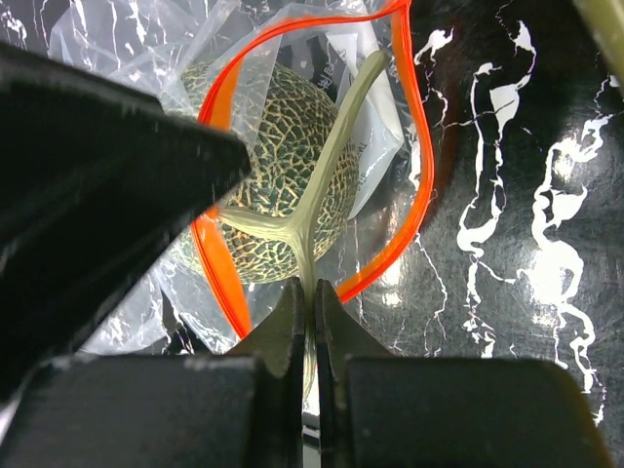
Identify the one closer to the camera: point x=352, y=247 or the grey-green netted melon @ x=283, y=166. grey-green netted melon @ x=283, y=166
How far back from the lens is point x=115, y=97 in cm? 7.4
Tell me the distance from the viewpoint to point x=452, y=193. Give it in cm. 22.3
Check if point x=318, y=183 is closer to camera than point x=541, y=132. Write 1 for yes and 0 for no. 1
